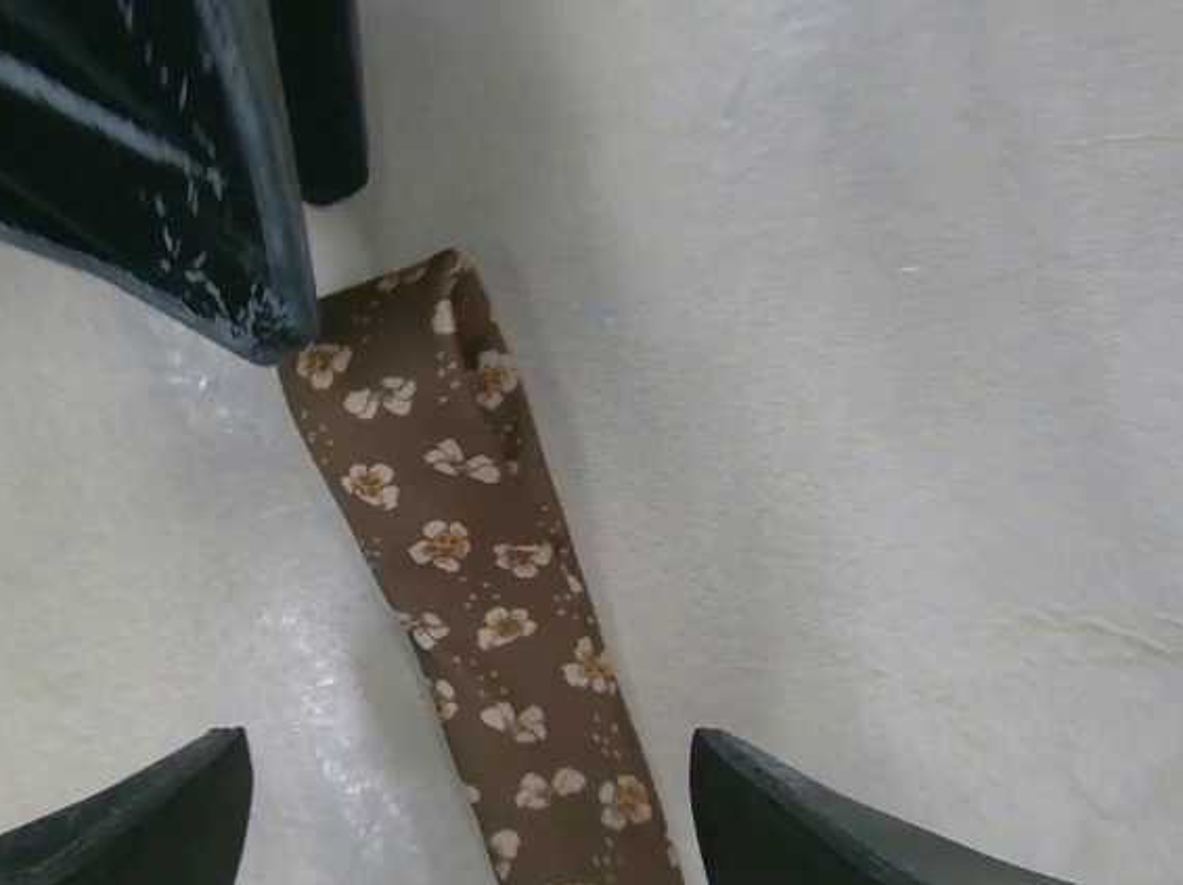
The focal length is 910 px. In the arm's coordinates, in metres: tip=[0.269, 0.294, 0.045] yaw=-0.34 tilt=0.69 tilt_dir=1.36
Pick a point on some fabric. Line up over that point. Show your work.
Fabric: pixel (403, 388)
Spot straight below the gripper: (484, 695)
Error right in the image: about -0.013 m
Error up in the image: about 0.057 m
Image right, in the arm's axes = (cos(yaw), sin(yaw)) = (cos(-0.34), sin(-0.34)) = (0.943, -0.333)
Image up, in the arm's axes = (-sin(yaw), cos(yaw)) = (0.333, 0.943)
Move = error right * image right + error up * image up = -0.013 * (0.943, -0.333) + 0.057 * (0.333, 0.943) = (0.007, 0.058) m
Target = tip + move = (0.269, 0.294) + (0.007, 0.058) = (0.276, 0.352) m
Distance to move = sqrt(0.007^2 + 0.058^2) = 0.058 m
Lined up before moving (within 0.02 m)? 0.058 >= 0.02, so no
